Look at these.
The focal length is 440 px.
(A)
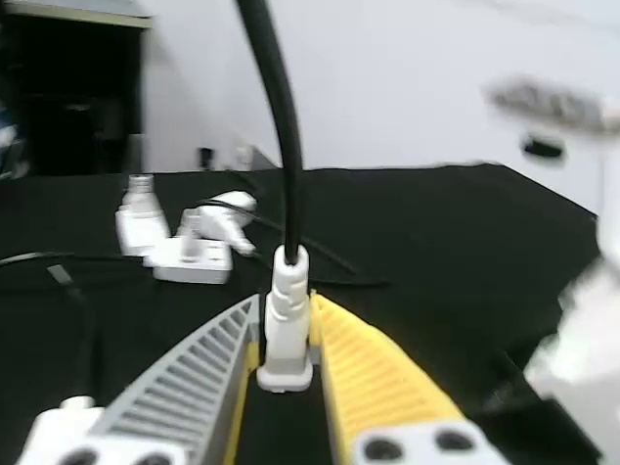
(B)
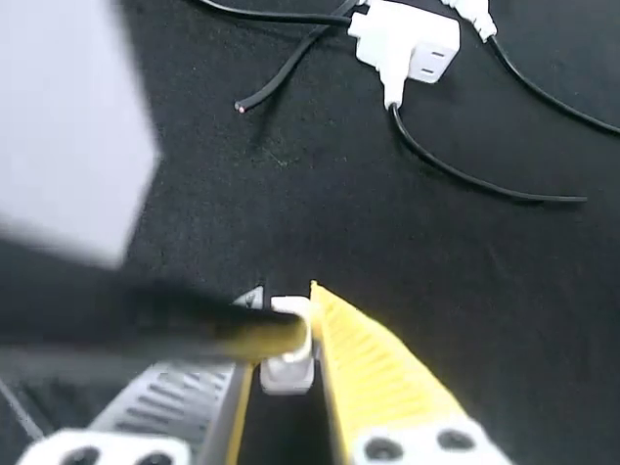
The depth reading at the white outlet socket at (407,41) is 22.8 centimeters.
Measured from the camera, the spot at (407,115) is 24.1 centimeters away.
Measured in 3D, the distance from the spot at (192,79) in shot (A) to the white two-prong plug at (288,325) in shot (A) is 136.0 centimeters.
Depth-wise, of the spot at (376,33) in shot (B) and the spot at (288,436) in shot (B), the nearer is the spot at (288,436) in shot (B).
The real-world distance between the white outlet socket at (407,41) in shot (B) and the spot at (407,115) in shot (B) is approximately 3.6 centimeters.
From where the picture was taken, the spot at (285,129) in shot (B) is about 21.2 centimeters away.
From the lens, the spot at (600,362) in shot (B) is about 20.7 centimeters away.
